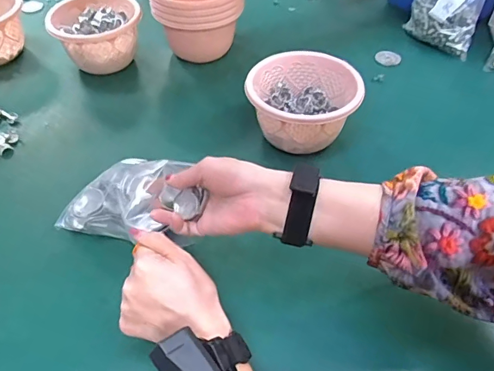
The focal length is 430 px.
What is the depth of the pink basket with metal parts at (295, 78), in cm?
59.8
